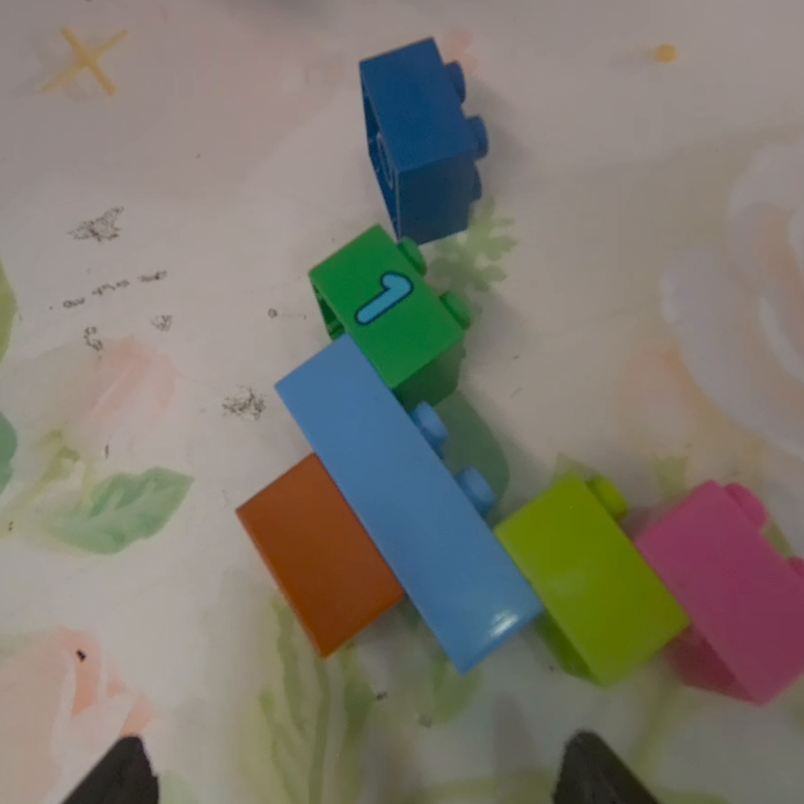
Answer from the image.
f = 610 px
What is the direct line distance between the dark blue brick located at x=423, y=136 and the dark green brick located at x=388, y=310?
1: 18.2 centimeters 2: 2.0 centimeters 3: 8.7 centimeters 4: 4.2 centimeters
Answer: 4
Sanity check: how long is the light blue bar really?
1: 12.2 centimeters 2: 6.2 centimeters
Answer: 2
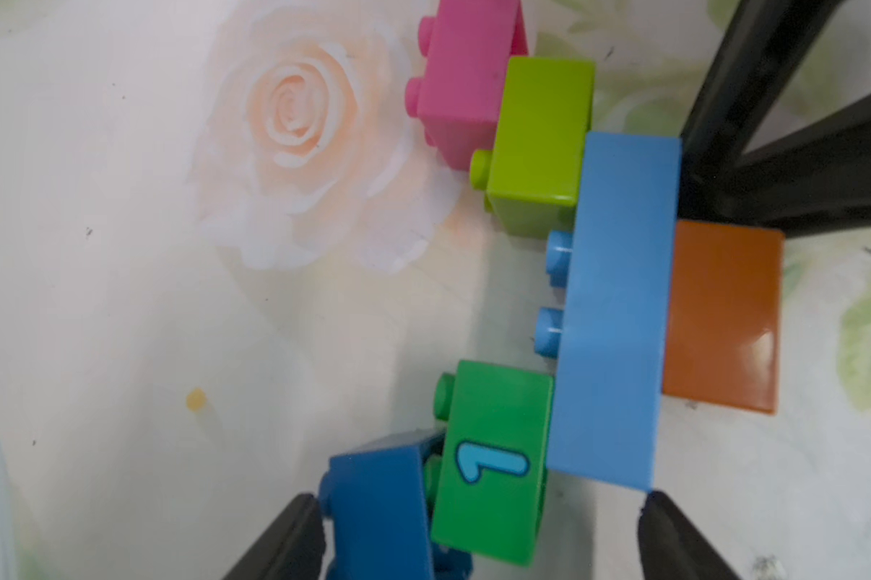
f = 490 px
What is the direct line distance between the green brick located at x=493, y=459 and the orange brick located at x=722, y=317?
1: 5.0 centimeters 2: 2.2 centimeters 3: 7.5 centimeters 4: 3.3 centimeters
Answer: 1
